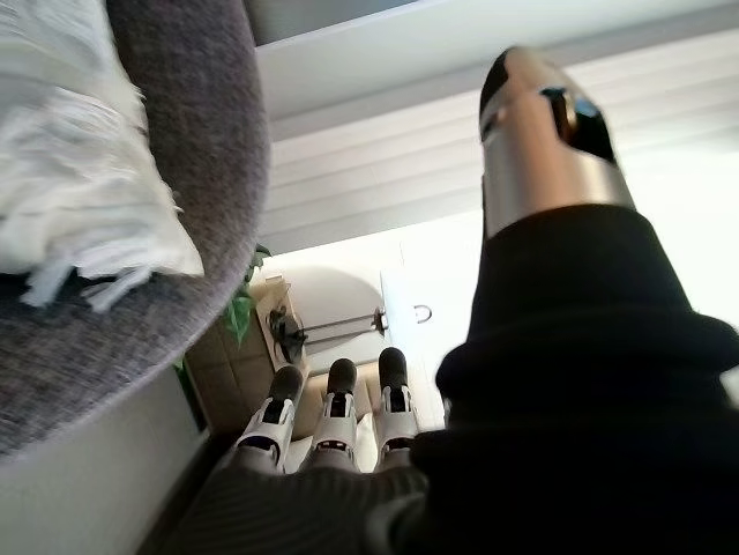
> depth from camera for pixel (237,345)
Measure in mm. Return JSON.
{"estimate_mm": 1165}
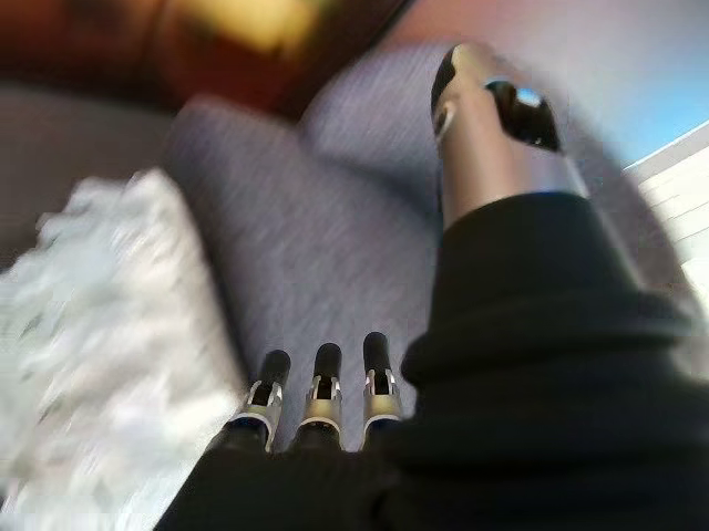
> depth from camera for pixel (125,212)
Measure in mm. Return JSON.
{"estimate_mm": 350}
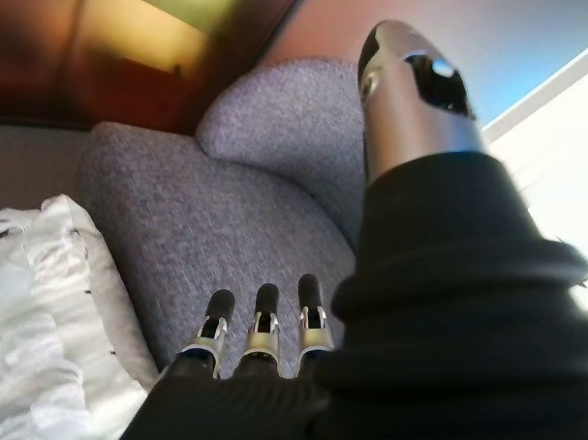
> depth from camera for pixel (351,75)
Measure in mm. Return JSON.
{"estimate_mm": 642}
